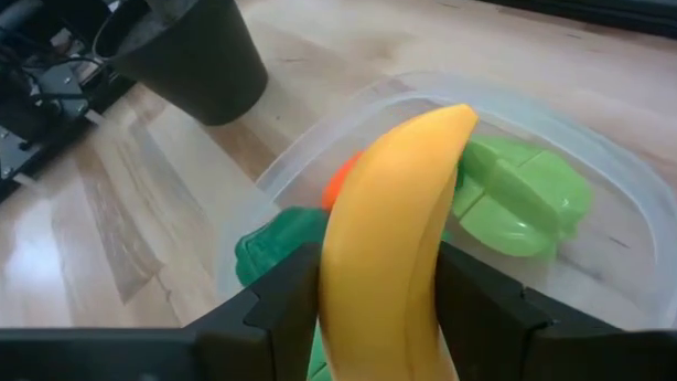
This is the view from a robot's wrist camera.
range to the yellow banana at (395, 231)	3.4 inches
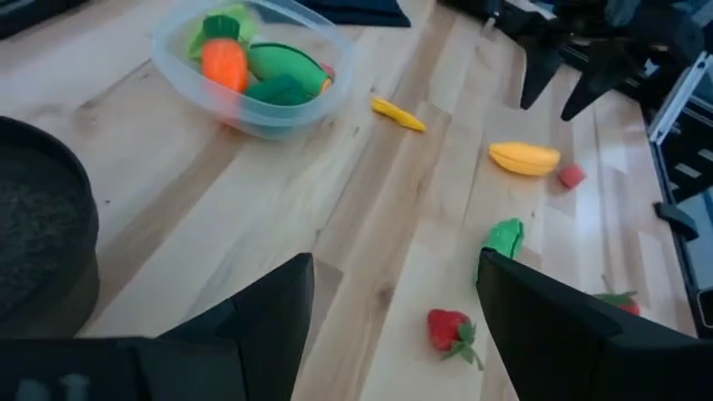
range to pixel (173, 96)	13.3 inches
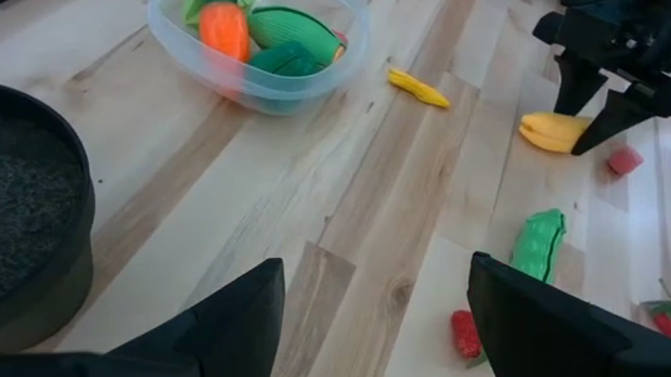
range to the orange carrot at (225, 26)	12.8 inches
